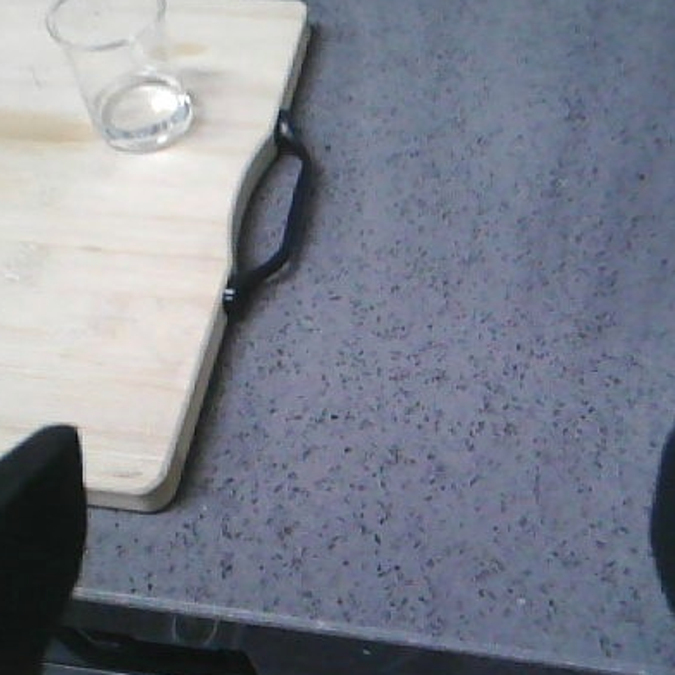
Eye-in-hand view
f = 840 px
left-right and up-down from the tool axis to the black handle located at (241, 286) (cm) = 5.5 to the left, then 6.2 down
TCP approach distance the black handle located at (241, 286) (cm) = 21.8
